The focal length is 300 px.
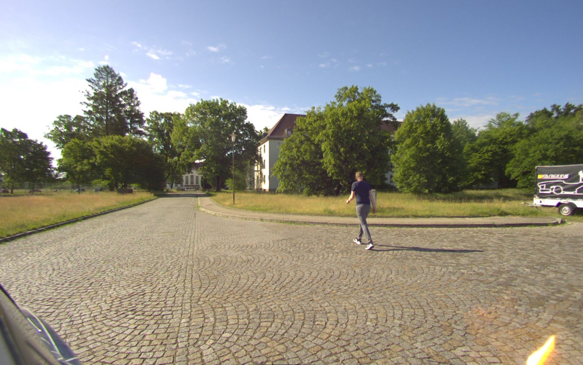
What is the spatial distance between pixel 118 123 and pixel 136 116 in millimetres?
4158

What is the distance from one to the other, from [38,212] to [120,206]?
9848 millimetres

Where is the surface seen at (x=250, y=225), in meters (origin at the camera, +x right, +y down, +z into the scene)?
(-1.46, 1.71, 12.09)

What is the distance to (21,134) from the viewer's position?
53.3 m

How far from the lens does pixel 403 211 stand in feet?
45.3

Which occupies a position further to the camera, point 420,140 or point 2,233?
point 420,140

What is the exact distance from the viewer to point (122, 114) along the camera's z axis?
71.6 metres

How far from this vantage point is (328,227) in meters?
11.2

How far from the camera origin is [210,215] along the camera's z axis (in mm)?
16869

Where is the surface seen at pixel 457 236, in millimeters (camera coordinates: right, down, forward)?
(4874, 1519, 8667)

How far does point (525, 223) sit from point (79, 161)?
63.6 metres

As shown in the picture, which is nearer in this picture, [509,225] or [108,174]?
[509,225]

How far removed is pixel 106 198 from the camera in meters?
26.0

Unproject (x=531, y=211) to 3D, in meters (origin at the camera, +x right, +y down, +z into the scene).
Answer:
(10.96, 1.31, 13.58)

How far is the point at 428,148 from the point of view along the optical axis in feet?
138

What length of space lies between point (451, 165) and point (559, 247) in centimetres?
3788

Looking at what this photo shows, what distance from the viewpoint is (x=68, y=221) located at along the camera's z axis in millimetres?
14367

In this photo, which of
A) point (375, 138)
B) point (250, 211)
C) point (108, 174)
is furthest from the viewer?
point (108, 174)

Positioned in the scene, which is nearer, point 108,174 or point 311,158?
point 311,158

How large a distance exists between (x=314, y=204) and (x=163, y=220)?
9119mm

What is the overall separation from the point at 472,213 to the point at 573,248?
6.83 metres

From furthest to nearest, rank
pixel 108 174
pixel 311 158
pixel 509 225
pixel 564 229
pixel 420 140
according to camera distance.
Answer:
pixel 108 174 > pixel 420 140 > pixel 311 158 > pixel 509 225 > pixel 564 229

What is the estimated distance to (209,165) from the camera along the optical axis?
56390mm
